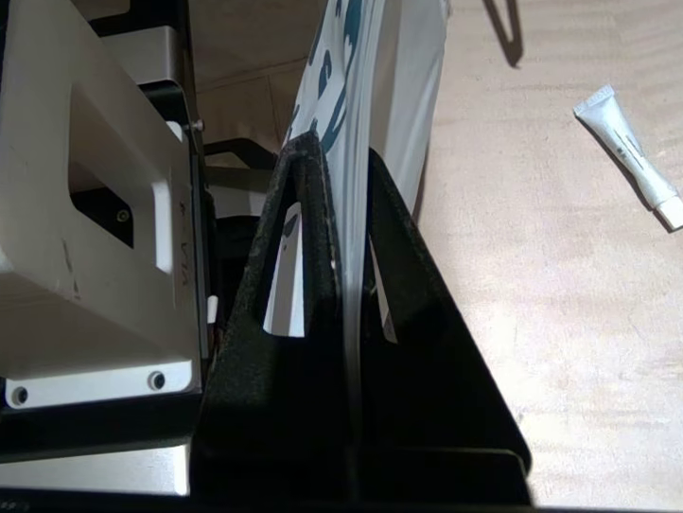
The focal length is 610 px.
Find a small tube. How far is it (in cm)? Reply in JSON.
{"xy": [599, 112], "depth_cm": 29.0}
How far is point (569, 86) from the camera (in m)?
0.308
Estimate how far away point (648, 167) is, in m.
0.273
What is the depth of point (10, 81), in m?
0.223
